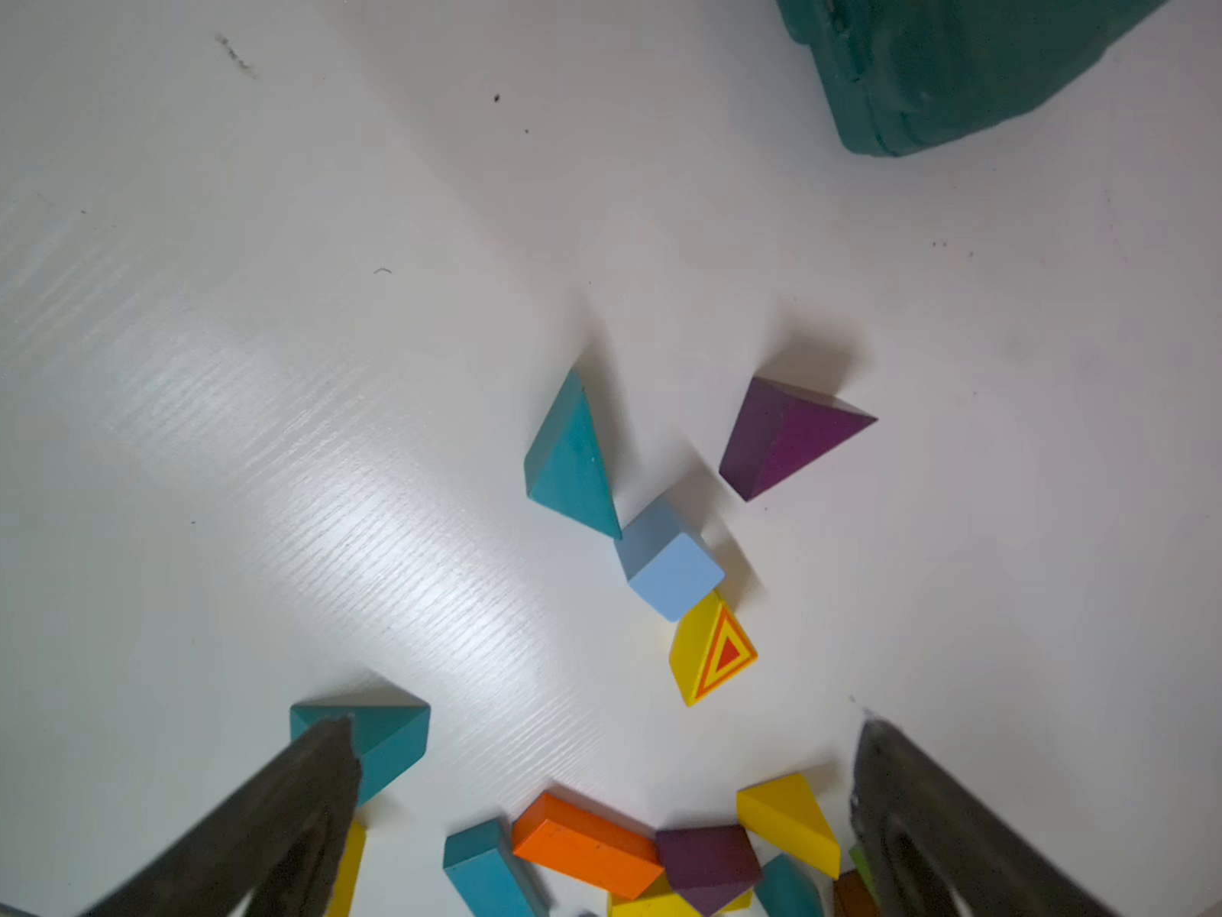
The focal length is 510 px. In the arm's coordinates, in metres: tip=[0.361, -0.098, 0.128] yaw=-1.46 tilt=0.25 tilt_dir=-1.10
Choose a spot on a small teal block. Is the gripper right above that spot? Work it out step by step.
Small teal block: at (496, 883)
Where the gripper would land: (544, 509)
Offset right in the picture ≈ -0.033 m
Offset up in the picture ≈ -0.213 m
Picture right, in the arm's axes = (cos(yaw), sin(yaw)) = (cos(-1.46), sin(-1.46)) = (0.111, -0.994)
Picture up, in the arm's axes = (-sin(yaw), cos(yaw)) = (0.994, 0.111)
Move = offset right * picture right + offset up * picture up = -0.033 * (0.111, -0.994) + (-0.213) * (0.994, 0.111) = (-0.215, 0.009) m
Target = tip + move = (0.361, -0.098) + (-0.215, 0.009) = (0.146, -0.089) m
Length of the move = sqrt((-0.215)^2 + 0.009^2) = 0.215 m
Lined up (within 0.02 m)? 0.215 >= 0.02, so no
